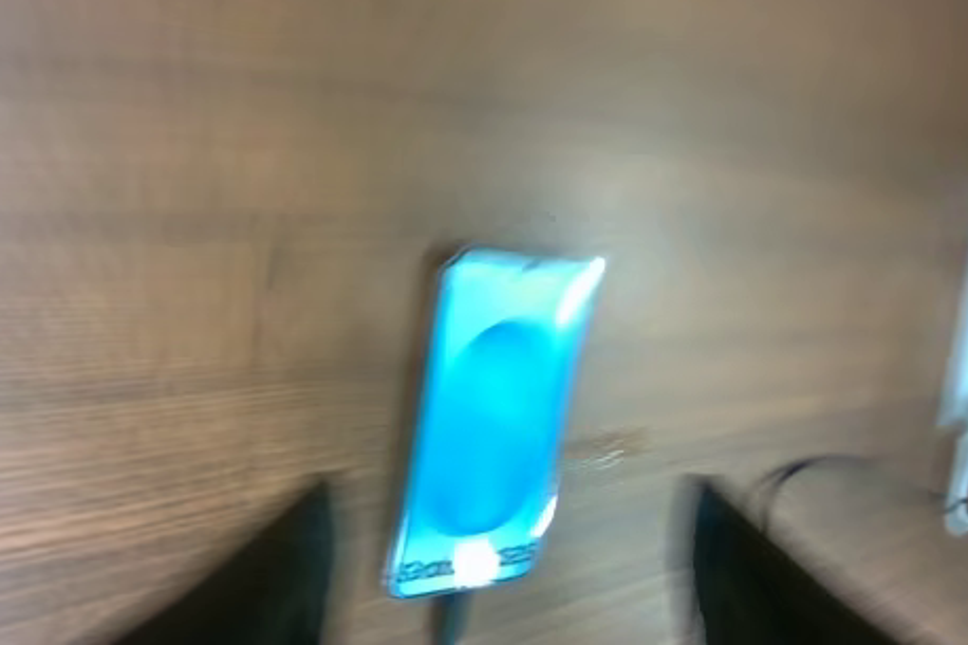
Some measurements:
<question>Robot self-check: advance 10 centimetres in gripper direction; still short of the phone at pixel <514, 297>?
A: No B: Yes</question>
<answer>B</answer>
<question>Which direction and how far sideways to align the fingertips with the phone at pixel <514, 297>?</question>
<answer>0.3 centimetres left</answer>
